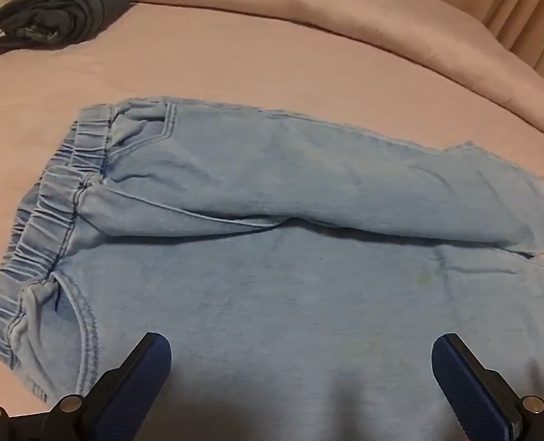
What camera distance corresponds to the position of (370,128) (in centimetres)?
31.7

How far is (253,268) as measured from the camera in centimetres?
18.6

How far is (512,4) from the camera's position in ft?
2.75

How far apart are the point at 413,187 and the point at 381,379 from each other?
5.77 inches

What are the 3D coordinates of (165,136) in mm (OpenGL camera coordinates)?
(-83, 64, -234)

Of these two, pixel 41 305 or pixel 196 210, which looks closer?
pixel 41 305

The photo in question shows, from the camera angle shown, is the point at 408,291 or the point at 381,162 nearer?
the point at 408,291

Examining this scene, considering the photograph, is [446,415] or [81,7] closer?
[446,415]

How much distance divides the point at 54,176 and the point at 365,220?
203 millimetres

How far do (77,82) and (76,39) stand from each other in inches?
4.79

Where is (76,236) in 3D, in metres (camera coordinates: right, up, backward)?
(-0.116, -0.008, -0.166)

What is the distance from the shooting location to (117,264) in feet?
0.55

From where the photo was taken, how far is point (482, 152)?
345 mm

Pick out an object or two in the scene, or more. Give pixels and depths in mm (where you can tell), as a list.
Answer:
- rolled dark garment (67,7)
- pink bed (251,57): 364 mm

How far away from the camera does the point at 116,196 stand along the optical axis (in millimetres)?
181

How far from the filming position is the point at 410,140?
1.061 feet

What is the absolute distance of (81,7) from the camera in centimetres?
29.2

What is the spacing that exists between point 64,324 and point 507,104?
76.5 cm
